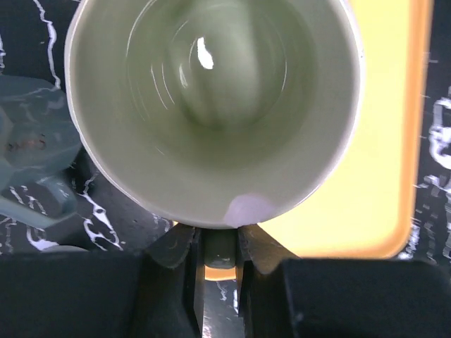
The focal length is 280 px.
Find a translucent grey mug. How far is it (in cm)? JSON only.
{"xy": [39, 139], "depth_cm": 18.1}
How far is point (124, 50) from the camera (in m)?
0.10
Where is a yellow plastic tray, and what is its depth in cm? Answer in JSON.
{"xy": [356, 217], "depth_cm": 26.5}
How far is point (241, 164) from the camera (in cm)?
12.0
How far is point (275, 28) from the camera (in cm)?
13.3
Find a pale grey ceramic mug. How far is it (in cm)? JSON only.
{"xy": [215, 108], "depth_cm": 15.7}
